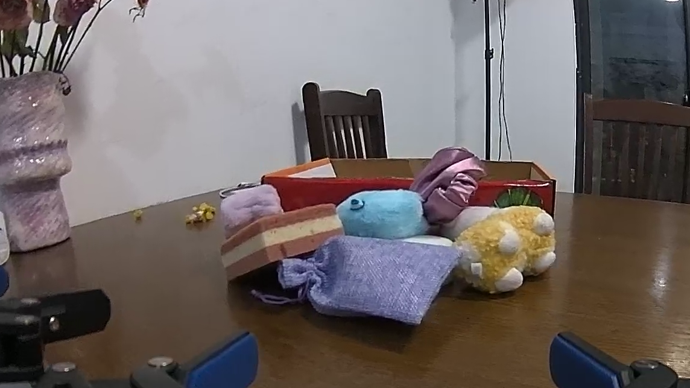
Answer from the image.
Input: To reach the pink satin scrunchie, does the cardboard box near [318, 182] need to go left or right, judging by the image?
Output: Right
Input: Is the pink satin scrunchie narrow enough to be grasped by fingers that can open only to 20 cm?
Output: Yes
Input: Express, in the camera's frame, the shift needed to bring the blue plush near [382, 212] to the location of the pink satin scrunchie near [446, 184]: left/right, up/down, forward/back.
Output: 5.4 cm right; 2.5 cm up; 2.3 cm forward
